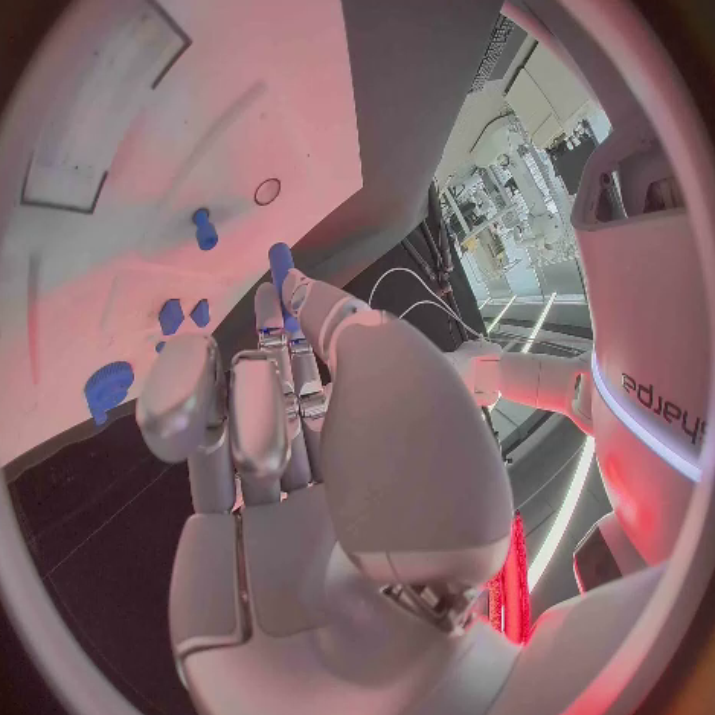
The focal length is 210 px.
Q1. distance from the spot at x=398, y=137 to the spot at x=482, y=224 (centimeters)? Roughly is fine. Digits only.
A1. 335

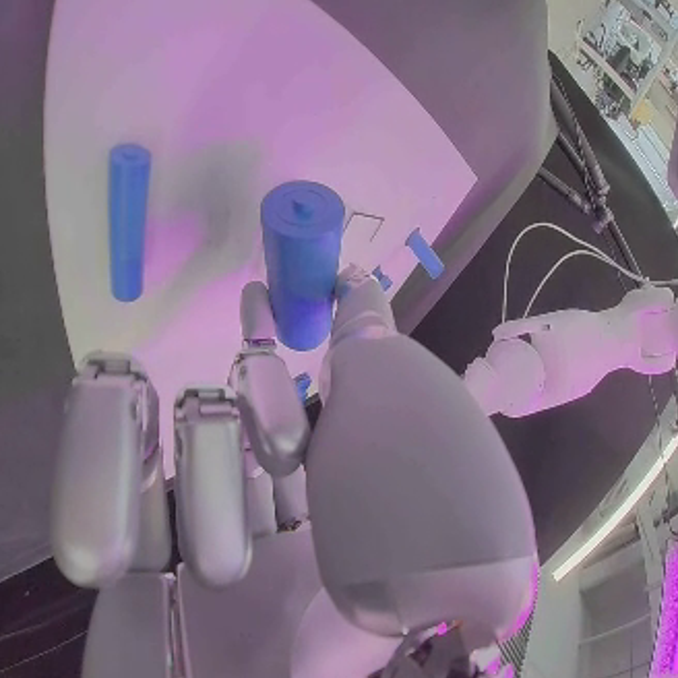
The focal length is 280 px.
Q2. distance from the spot at x=311, y=77 to the spot at x=240, y=267 (centimeters)? Roughly is fine. Digits only.
A2. 9

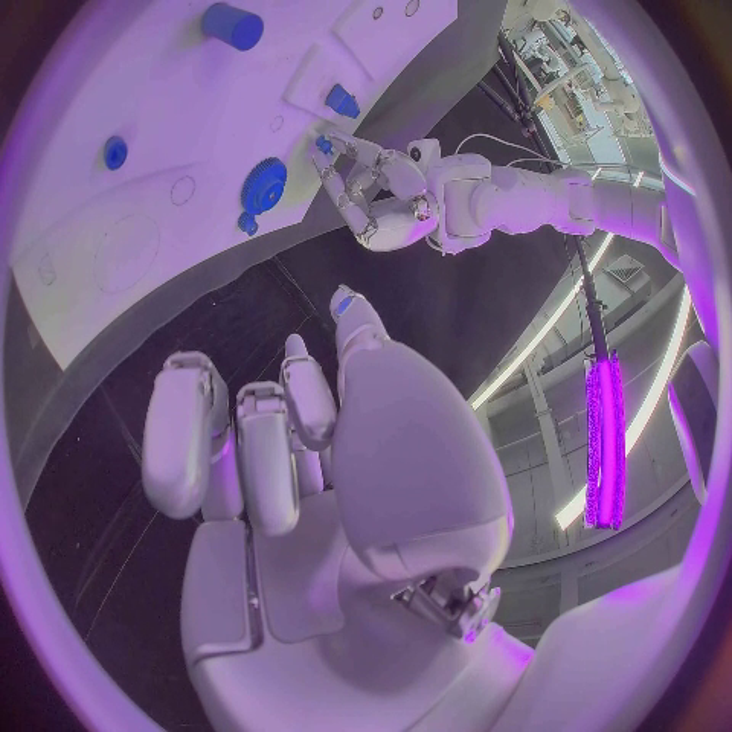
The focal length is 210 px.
Q3. distance from the spot at x=263, y=307 to the spot at x=215, y=232 (centimeters)? Roughly is fine. Digits only.
A3. 71

